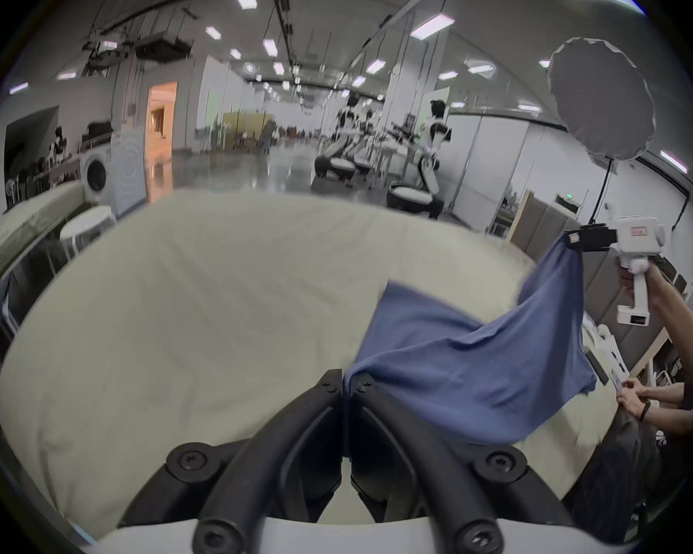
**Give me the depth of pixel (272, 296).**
14.8 in

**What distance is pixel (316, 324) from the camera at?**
13.6 in

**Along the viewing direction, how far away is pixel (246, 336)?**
11.6 in

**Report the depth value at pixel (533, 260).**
39.9 in

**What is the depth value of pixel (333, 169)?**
138.3 in

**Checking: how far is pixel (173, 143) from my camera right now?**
176.7 in

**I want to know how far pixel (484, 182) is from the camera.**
103.7 in

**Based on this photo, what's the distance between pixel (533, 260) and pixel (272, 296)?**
55.8 in

